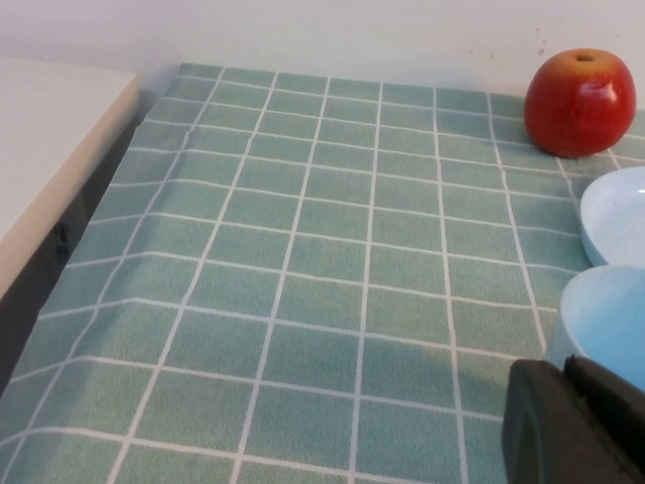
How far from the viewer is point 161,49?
1.913 feet

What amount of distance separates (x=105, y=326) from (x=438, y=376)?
170 mm

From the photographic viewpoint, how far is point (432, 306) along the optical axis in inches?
13.60

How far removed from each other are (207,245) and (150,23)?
30.0cm

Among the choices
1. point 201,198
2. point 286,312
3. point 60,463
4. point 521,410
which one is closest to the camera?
point 521,410

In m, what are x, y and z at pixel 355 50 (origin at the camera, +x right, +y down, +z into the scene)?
(0.028, -0.182, 0.568)

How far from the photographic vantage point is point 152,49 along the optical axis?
0.58 m

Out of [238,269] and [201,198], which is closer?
[238,269]

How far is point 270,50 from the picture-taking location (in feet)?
1.88

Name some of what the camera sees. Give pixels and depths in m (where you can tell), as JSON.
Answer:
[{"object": "white ledge", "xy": [49, 131], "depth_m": 0.489}, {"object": "cup", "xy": [605, 322]}]

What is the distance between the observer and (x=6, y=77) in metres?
0.56

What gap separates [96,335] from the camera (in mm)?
309

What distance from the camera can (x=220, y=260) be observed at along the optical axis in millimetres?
360

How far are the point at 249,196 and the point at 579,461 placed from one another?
1.154ft

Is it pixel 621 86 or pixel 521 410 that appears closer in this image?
pixel 521 410

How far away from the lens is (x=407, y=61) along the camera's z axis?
57.0cm

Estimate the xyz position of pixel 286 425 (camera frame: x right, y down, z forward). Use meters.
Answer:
(-0.017, 0.080, 0.277)

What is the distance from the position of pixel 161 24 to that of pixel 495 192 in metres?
0.34
